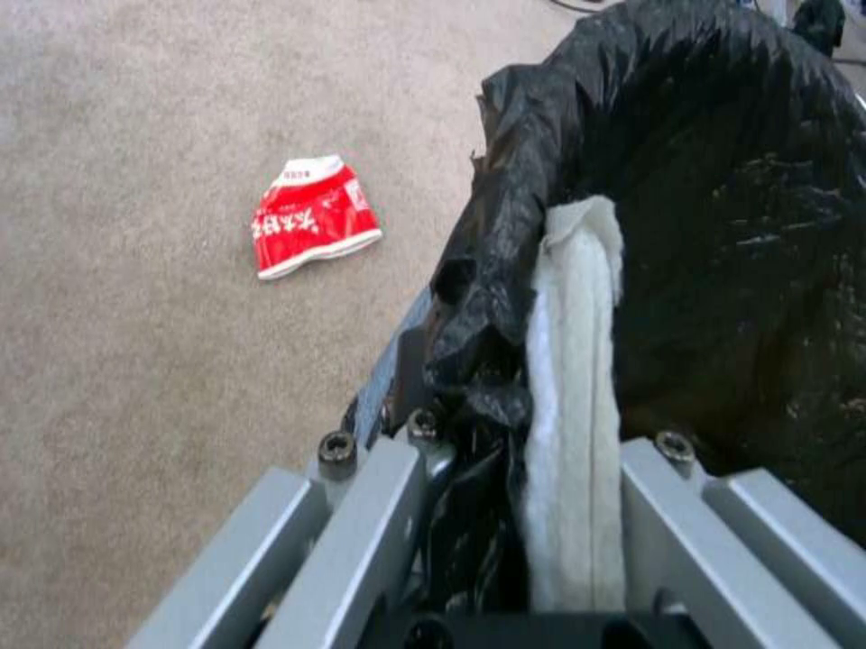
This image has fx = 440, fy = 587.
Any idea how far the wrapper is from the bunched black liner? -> 19.5 inches.
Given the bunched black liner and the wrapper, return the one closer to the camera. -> The bunched black liner.
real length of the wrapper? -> 5.7 inches.
